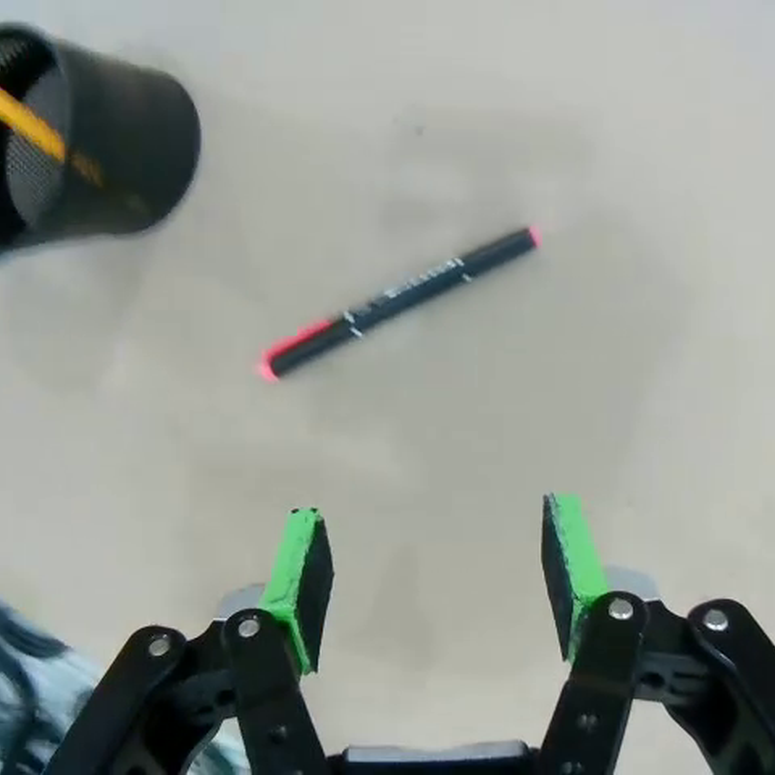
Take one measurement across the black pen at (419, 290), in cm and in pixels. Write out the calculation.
Actual size ≈ 13.2 cm
Edge pixels: (261, 367), (536, 235)
Apparent size = √((536 - 261)² + (367 - 235)²) = 305 px
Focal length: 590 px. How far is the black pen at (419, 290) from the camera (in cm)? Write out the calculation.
Depth = focal length × actual size / apparent size = 590 × 13.2 / 305 = 25.5 cm
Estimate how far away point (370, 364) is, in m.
0.257
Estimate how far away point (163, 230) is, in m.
0.240
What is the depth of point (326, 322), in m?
0.251
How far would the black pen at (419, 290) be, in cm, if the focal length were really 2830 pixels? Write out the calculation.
Depth = focal length × actual size / apparent size = 2830 × 13.2 / 305 = 122.5 cm
